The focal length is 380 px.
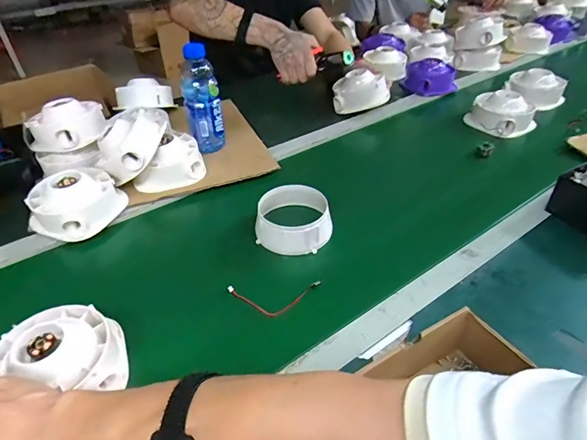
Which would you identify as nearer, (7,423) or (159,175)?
(7,423)

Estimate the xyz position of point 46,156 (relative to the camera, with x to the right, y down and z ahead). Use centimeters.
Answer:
(-47.2, -12.1, 73.5)

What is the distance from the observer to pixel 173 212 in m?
0.773

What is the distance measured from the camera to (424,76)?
1115 millimetres

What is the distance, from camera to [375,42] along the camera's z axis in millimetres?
1351

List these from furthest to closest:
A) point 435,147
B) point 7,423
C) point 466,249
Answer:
point 435,147, point 466,249, point 7,423

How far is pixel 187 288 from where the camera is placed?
31.86 inches

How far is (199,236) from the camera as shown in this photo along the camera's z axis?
2.666 feet

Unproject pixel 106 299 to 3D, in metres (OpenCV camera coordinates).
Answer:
(-0.343, 0.147, 0.707)

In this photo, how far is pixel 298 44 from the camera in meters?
0.886

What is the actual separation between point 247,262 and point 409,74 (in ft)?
2.467

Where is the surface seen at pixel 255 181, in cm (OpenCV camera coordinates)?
(-8.0, -8.1, 80.6)

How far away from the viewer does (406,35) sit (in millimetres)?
1524

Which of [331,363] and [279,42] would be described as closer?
[331,363]

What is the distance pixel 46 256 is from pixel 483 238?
707mm

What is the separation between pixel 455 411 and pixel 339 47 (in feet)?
4.581

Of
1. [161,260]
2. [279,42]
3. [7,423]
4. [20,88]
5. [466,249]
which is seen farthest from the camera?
[20,88]

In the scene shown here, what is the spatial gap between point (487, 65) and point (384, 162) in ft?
1.833

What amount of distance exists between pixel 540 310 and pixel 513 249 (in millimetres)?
111

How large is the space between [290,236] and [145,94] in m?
0.567

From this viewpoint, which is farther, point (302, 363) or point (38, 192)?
point (38, 192)

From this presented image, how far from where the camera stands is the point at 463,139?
0.981 meters

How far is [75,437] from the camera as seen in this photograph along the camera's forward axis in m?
0.286
